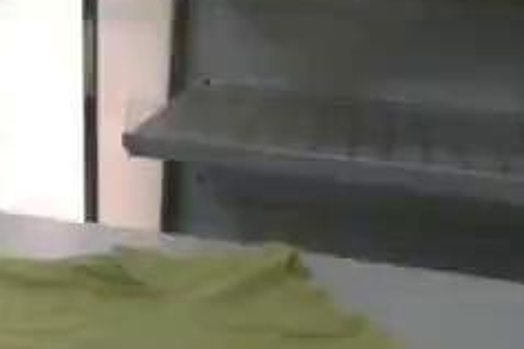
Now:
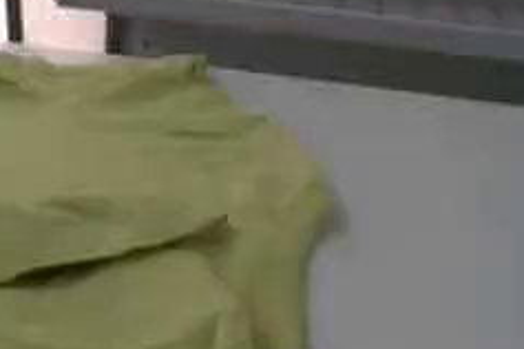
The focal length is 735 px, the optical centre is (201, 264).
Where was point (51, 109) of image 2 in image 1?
[174, 308]
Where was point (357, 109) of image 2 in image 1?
[438, 301]
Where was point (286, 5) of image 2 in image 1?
[341, 157]
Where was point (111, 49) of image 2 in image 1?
[169, 182]
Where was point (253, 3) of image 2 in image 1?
[310, 155]
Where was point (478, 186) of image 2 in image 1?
out of view
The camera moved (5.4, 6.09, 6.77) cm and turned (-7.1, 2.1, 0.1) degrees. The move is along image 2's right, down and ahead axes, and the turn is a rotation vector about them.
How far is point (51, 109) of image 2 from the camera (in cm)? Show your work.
In image 1: (174, 308)
Lens distortion: small
Corrected for the turn = (174, 308) rotated by (7.1, -2.1, -0.1) degrees = (147, 217)
Shift in y = 217 - 109 = 108 px
Pixels from centre = 217 - 264 = -47 px
Depth = (focal length · move down - pixels from centre · move ahead) / shift = (735 · 6.09 - (-47) · 6.77) / 108 = (4476.15 - (-318.19)) / 108 = 4794.34 / 108 = 44.4 cm
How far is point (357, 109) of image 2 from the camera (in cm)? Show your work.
In image 1: (438, 301)
Lens distortion: small
Corrected for the turn = (438, 301) rotated by (7.1, -2.1, -0.1) degrees = (409, 209)
Shift in y = 209 - 109 = 100 px
Pixels from centre = 209 - 264 = -55 px
Depth = (focal length · move down - pixels from centre · move ahead) / shift = (735 · 6.09 - (-55) · 6.77) / 100 = (4476.15 - (-372.35)) / 100 = 4848.5 / 100 = 48.5 cm
